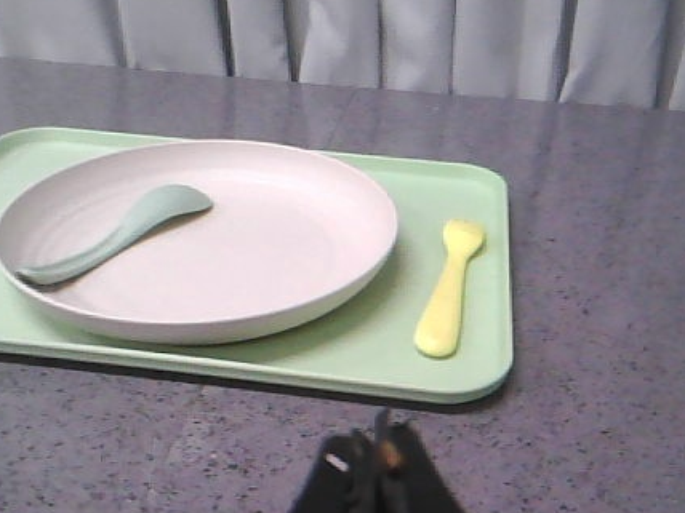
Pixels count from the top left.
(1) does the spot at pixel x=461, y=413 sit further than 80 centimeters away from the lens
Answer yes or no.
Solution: no
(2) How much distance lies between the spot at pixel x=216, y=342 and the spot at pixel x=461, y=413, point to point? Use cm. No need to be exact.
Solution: ~12 centimeters
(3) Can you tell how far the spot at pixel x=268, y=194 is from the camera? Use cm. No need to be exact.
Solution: ~54 centimeters
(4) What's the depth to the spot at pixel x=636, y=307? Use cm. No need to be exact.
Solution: ~44 centimeters
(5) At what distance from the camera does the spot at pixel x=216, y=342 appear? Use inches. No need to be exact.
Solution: ~15 inches
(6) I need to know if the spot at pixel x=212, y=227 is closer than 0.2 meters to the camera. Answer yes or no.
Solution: no
